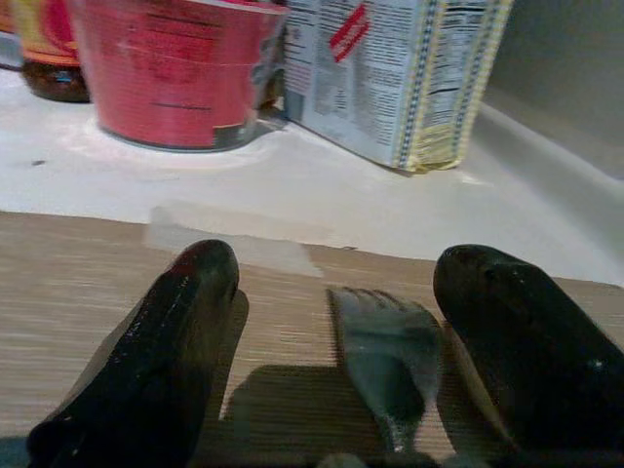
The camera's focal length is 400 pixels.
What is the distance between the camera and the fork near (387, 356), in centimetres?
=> 11.0 centimetres.
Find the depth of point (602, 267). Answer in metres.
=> Estimated at 0.185 metres.
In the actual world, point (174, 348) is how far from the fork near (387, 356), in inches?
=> roughly 2.6 inches
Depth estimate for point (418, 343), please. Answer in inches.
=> The depth is 4.5 inches.
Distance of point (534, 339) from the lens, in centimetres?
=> About 6.6 centimetres.
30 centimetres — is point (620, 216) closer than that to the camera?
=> Yep
